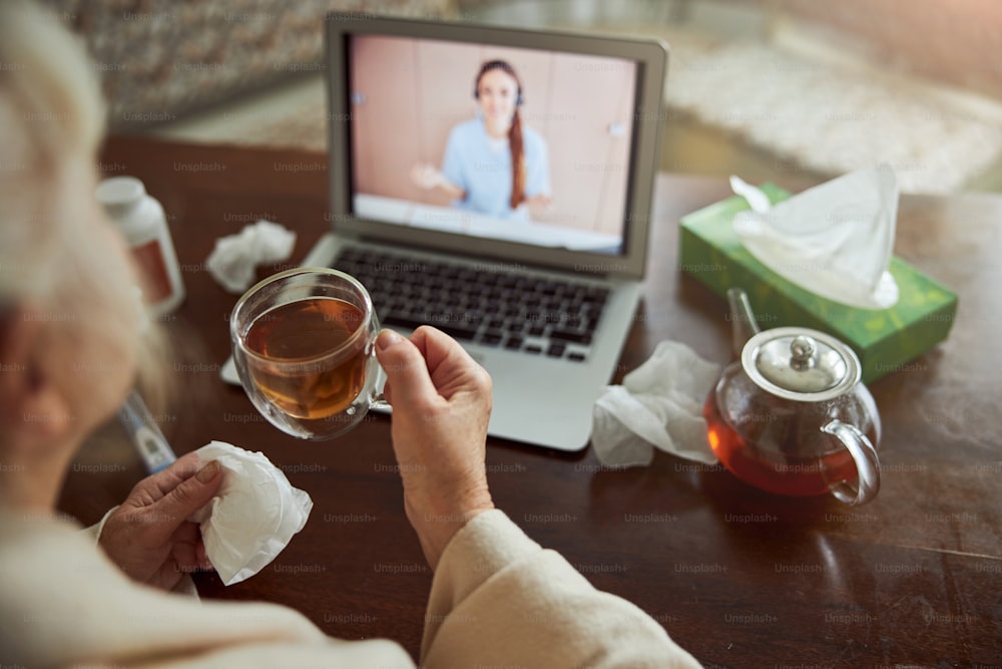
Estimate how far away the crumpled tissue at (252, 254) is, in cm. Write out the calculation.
Endpoints: (213, 279), (284, 226)
Real span ≈ 12.1 cm
Apparent span = √((284 − 213)² + (279 − 226)²) = 89 px
Focal length ≈ 860 px
Depth = focal length × real span ÷ apparent span = 860 × 12.1 ÷ 89 = 116.9 cm
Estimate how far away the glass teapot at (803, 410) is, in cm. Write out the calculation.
Endpoints: (743, 291), (743, 481)
Real span ≈ 18.0 cm
Apparent span = 481 − 291 = 190 px
Depth = focal length × real span ÷ apparent span = 860 × 18.0 ÷ 190 = 81.5 cm
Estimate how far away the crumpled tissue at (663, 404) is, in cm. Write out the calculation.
Endpoints: (600, 462), (719, 367)
Real span ≈ 16.1 cm
Apparent span = √((719 − 600)² + (462 − 367)²) = 152 px
Depth = focal length × real span ÷ apparent span = 860 × 16.1 ÷ 152 = 91.1 cm
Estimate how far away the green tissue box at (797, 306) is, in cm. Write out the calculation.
Endpoints: (682, 217), (933, 348)
Real span ≈ 33.1 cm
Apparent span = √((933 − 682)² + (348 − 217)²) = 283 px
Depth = focal length × real span ÷ apparent span = 860 × 33.1 ÷ 283 = 100.6 cm
